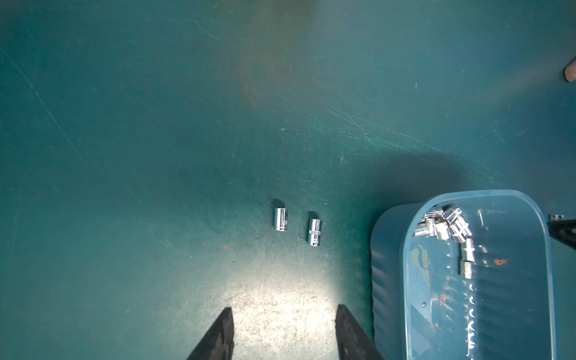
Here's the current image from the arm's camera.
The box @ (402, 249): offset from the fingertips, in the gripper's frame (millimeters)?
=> Right 94 millimeters, down 27 millimeters, forward 61 millimeters.
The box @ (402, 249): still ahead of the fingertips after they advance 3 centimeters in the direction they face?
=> Yep.
